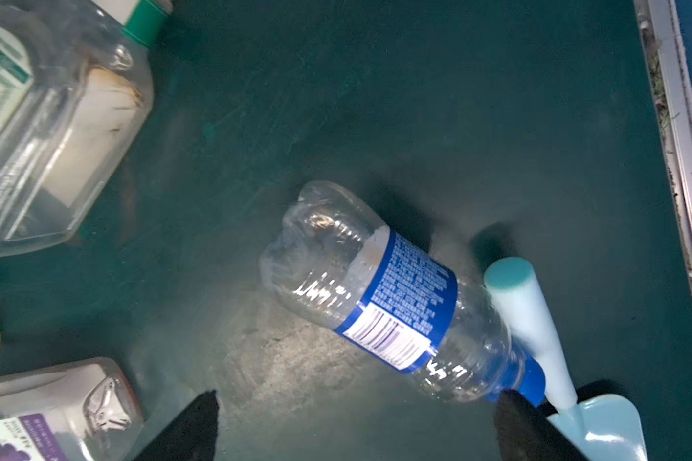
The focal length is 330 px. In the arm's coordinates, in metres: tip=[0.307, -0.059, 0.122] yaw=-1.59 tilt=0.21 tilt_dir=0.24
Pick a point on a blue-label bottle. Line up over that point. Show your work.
Blue-label bottle: pixel (377, 301)
Where the gripper would land: (353, 313)
Gap right in the image ≈ 0.010 m
Gap up in the image ≈ 0.005 m
Image right, in the arm's axes = (cos(yaw), sin(yaw)) = (cos(-1.59), sin(-1.59)) = (-0.019, -1.000)
Image up, in the arm's axes = (-sin(yaw), cos(yaw)) = (1.000, -0.019)
Move = gap right × image right + gap up × image up = 0.010 × (-0.019, -1.000) + 0.005 × (1.000, -0.019) = (0.005, -0.010) m
New position = tip + move = (0.307, -0.059) + (0.005, -0.010) = (0.312, -0.069) m
Length of the move = √(0.005² + (-0.010)²) = 0.011 m
Lined up already (within 0.02 m)? 0.011 < 0.02, so yes
